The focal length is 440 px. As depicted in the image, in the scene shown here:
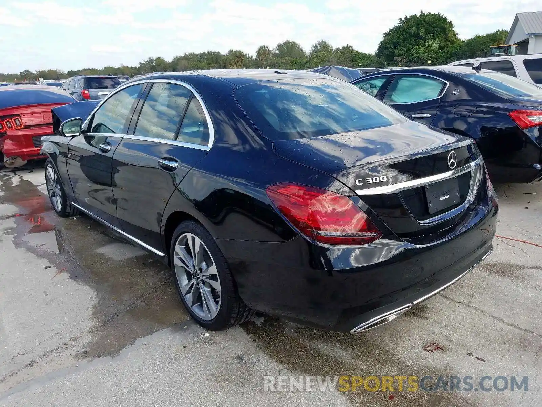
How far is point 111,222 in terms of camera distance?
390cm

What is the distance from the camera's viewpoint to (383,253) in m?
2.11

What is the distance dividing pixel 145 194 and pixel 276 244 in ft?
4.50

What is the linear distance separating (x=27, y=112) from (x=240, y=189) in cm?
714

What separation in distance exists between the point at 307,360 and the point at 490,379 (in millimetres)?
969

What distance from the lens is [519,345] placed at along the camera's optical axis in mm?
2572

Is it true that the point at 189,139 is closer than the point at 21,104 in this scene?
Yes

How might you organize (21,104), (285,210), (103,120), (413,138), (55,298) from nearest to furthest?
(285,210), (413,138), (55,298), (103,120), (21,104)

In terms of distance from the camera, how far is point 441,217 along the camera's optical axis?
7.77ft

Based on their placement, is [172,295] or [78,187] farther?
[78,187]

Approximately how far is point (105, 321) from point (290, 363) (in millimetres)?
1358

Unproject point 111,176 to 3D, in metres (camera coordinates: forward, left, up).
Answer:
(3.63, 1.32, 0.22)

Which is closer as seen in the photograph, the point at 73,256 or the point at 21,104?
the point at 73,256

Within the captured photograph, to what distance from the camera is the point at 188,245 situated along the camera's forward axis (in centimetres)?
289

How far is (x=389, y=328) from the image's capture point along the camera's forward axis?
2809 millimetres

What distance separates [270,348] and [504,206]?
378 centimetres

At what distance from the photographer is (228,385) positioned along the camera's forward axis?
2.35 m

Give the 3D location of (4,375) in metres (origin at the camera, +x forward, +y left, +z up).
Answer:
(2.49, 1.51, -0.97)

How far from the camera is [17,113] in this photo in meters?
7.79

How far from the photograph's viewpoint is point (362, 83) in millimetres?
6832

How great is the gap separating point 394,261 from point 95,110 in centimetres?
330

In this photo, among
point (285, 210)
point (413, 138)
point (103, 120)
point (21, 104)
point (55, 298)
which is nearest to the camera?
point (285, 210)

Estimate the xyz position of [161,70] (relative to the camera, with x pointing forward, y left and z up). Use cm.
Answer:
(5897, 1475, 1789)
